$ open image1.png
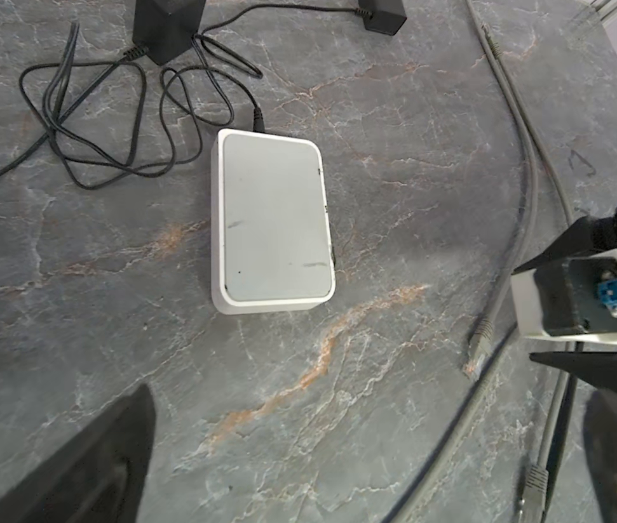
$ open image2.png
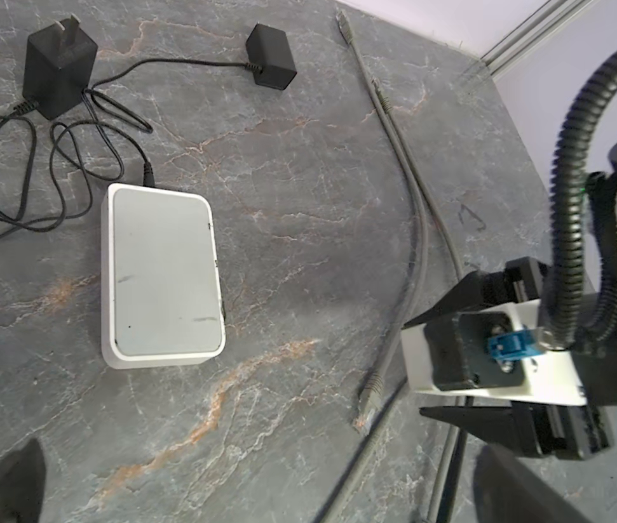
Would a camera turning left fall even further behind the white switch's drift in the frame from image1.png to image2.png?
no
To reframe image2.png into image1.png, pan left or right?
left
